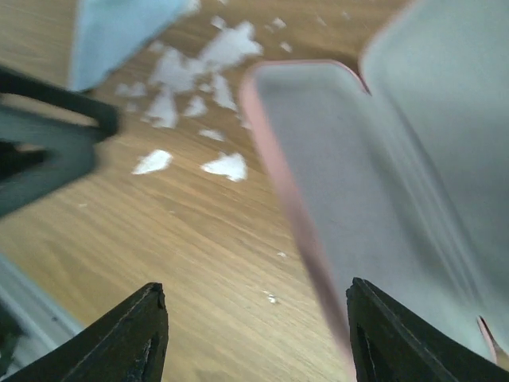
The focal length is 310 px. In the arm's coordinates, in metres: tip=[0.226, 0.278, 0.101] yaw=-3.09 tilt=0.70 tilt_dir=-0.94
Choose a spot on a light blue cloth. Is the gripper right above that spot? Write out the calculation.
Light blue cloth: pixel (114, 28)
Going straight down, the gripper lands at: (324, 265)
Offset right in the image ≈ -0.172 m
Offset up in the image ≈ 0.193 m
Image right, in the arm's axes = (cos(yaw), sin(yaw)) = (cos(-3.09), sin(-3.09)) = (-0.999, -0.052)
Image up, in the arm's axes = (-sin(yaw), cos(yaw)) = (0.052, -0.999)
Move = offset right * image right + offset up * image up = -0.172 * (-0.999, -0.052) + 0.193 * (0.052, -0.999) = (0.182, -0.184) m
New position = tip + move = (0.226, 0.278) + (0.182, -0.184) = (0.408, 0.094) m
Length of the move = sqrt(0.182^2 + (-0.184)^2) = 0.259 m
Lined up (within 0.02 m)? 0.259 >= 0.02, so no
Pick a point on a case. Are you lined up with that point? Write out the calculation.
Case: pixel (386, 159)
Going straight down, the gripper lands at: (324, 265)
Offset right in the image ≈ 0.036 m
Offset up in the image ≈ 0.058 m
Image right, in the arm's axes = (cos(yaw), sin(yaw)) = (cos(-3.09), sin(-3.09)) = (-0.999, -0.052)
Image up, in the arm's axes = (-sin(yaw), cos(yaw)) = (0.052, -0.999)
Move = offset right * image right + offset up * image up = 0.036 * (-0.999, -0.052) + 0.058 * (0.052, -0.999) = (-0.033, -0.060) m
New position = tip + move = (0.226, 0.278) + (-0.033, -0.060) = (0.193, 0.218) m
Length of the move = sqrt((-0.033)^2 + (-0.060)^2) = 0.068 m
Lined up (within 0.02 m)? 0.068 >= 0.02, so no
